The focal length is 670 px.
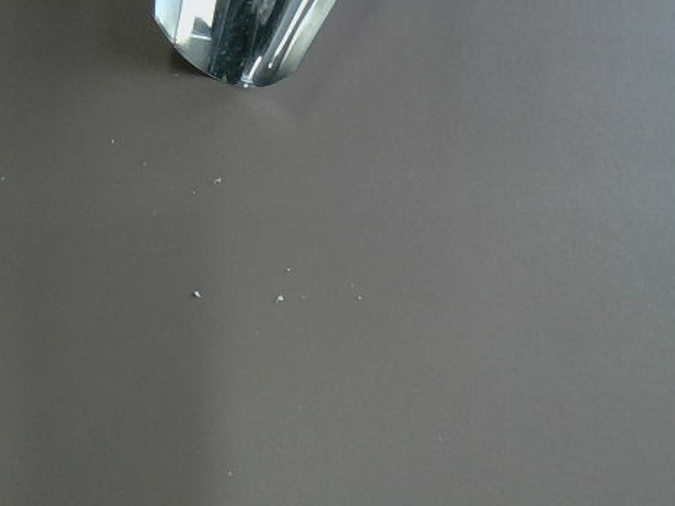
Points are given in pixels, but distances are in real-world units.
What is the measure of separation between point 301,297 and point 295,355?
1.11 inches

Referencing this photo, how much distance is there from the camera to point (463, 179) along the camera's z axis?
32.3 centimetres

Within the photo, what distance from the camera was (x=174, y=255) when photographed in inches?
12.69

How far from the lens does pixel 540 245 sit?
1.069 ft

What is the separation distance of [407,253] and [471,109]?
0.076 meters

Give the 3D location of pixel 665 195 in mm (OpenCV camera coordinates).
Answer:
(161, -28, 325)

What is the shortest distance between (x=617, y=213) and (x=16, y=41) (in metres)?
0.300

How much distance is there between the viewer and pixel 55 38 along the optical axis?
315 millimetres

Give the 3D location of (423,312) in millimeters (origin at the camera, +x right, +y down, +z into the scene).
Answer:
(41, 29, 327)

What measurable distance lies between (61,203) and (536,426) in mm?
253

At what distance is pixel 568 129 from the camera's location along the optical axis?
0.322 m

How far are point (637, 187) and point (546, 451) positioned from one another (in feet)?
0.448

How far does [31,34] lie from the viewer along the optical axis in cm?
31.5

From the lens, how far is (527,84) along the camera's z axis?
321 mm

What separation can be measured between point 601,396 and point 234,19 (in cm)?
25.0

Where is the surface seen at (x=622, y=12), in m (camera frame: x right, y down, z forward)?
(0.139, -0.117, 0.319)

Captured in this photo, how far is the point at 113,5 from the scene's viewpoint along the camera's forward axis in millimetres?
315

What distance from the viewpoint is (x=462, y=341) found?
32.8cm
